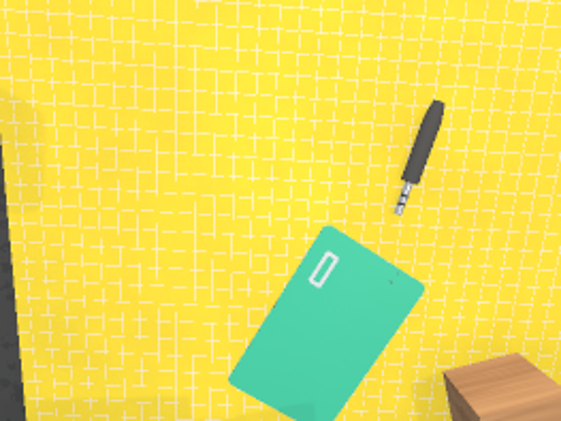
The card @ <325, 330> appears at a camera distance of 243 mm.
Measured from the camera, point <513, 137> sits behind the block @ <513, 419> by 41 mm.
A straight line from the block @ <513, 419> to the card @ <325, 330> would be 87 mm long.
